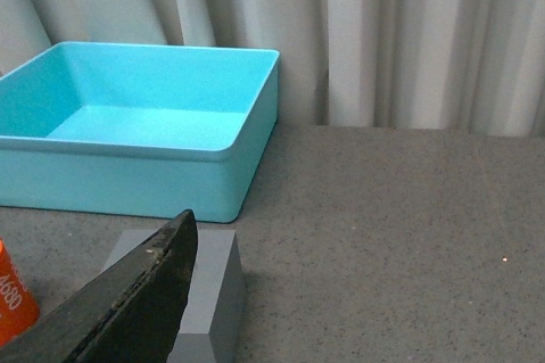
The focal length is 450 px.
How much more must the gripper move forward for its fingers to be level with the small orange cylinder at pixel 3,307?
5.9 in
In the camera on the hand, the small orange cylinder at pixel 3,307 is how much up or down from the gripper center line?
9.0 in down
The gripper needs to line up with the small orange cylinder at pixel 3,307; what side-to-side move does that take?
10.4 in left
